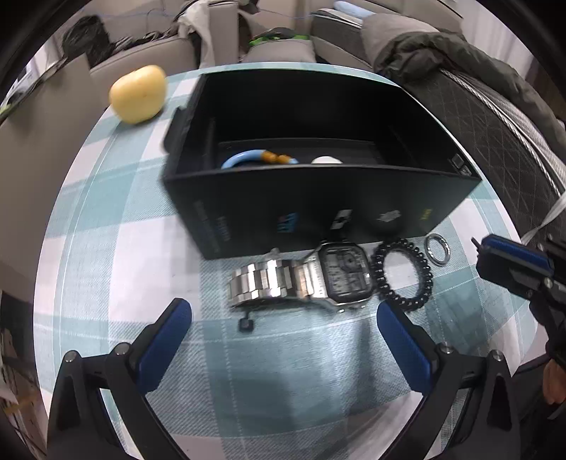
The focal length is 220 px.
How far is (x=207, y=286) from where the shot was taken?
123 millimetres

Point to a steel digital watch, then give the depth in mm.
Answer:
(318, 276), 114 mm

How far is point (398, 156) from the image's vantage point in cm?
16.8

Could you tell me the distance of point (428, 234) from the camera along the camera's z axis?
0.154 meters

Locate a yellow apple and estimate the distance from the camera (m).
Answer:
(138, 94), 0.157 m

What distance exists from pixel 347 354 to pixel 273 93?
190 mm

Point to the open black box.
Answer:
[318, 212]

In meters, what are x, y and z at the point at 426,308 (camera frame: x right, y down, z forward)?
(0.102, 0.047, 0.124)

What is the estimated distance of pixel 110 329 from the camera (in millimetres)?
101

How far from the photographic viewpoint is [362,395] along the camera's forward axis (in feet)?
0.321

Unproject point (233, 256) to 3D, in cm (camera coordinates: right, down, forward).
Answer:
(-3.0, 0.9, 13.1)

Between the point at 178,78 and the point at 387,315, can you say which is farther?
the point at 178,78

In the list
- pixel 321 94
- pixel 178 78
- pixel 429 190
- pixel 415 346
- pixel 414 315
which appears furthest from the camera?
pixel 178 78

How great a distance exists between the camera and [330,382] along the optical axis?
102 millimetres

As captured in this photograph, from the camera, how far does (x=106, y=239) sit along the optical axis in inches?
5.11

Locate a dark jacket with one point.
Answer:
[442, 57]

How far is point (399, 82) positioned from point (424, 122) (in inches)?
26.08

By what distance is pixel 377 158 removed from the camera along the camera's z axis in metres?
0.189

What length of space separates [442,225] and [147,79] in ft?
1.107

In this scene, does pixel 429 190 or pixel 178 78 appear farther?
pixel 178 78

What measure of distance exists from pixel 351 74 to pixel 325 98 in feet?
0.960
